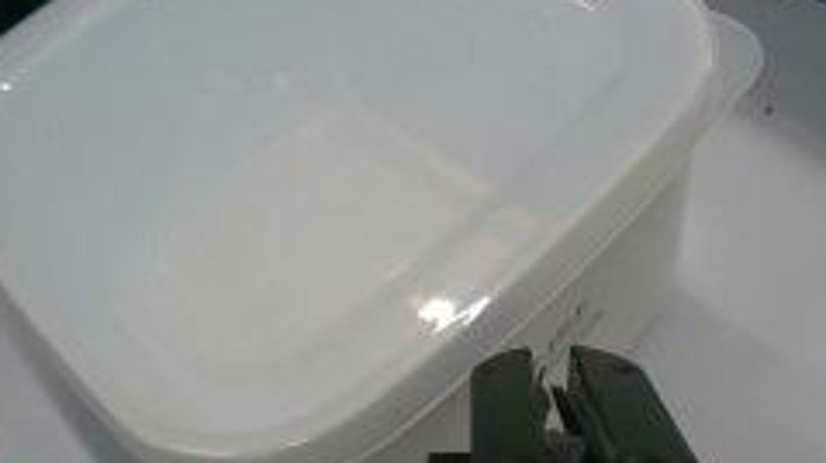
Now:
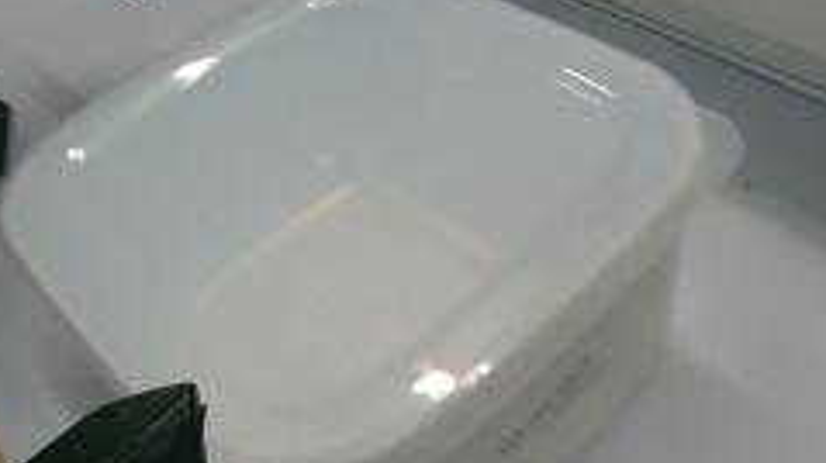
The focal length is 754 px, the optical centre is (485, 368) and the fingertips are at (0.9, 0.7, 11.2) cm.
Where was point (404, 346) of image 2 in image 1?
[376, 303]
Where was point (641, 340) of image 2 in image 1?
[643, 283]
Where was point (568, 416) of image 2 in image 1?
[560, 371]
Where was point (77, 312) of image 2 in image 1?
[14, 283]
